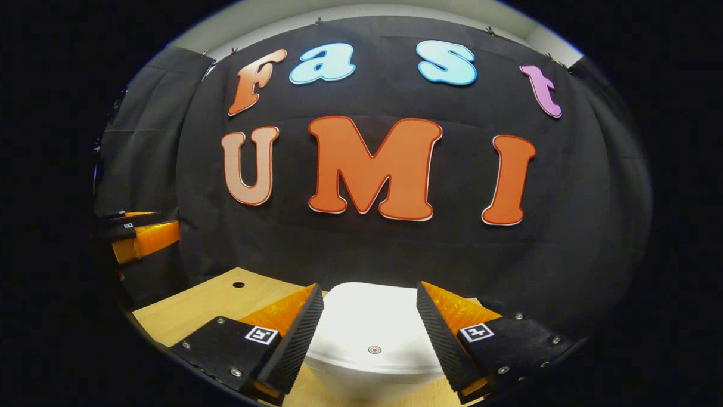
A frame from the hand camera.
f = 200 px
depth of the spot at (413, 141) approx. 44.5cm
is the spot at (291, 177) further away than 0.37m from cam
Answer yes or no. yes
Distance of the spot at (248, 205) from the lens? approx. 59.9cm
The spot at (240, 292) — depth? approx. 53.8cm
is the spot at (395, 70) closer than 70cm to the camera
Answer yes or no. yes
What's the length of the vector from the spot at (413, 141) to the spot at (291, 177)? approx. 36.1cm
